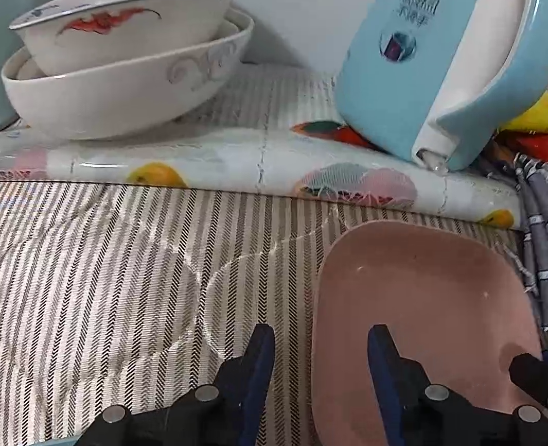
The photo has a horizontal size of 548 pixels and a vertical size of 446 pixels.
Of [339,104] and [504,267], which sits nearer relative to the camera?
[504,267]

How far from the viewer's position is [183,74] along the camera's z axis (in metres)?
0.156

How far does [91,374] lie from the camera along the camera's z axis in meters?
0.125

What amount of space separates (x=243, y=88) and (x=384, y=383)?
0.870 ft

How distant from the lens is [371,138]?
231 millimetres

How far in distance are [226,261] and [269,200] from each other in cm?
5.0

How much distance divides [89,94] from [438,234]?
210 mm

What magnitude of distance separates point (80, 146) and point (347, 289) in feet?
0.619

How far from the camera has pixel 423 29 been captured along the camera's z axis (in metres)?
0.161

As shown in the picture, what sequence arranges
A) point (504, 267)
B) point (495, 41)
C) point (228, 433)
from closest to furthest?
point (228, 433) < point (495, 41) < point (504, 267)

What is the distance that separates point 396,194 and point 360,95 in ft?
0.287

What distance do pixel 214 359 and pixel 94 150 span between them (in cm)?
14.5

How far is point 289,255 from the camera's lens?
0.177 m

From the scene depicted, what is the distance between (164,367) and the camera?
0.133 meters

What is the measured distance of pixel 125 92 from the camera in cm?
14.6

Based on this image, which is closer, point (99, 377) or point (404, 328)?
point (99, 377)

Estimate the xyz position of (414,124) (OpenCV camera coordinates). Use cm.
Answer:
(9.6, -7.1, 19.9)

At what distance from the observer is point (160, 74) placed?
14.7 centimetres

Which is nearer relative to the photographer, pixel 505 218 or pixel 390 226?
pixel 390 226

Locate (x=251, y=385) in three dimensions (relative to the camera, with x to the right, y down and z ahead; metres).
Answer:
(-0.007, 0.042, 0.075)

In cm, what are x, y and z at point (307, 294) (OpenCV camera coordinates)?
(1.7, 3.8, 16.5)

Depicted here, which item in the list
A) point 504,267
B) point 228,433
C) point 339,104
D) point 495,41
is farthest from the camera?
point 339,104

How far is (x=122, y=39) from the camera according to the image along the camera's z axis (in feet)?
0.443
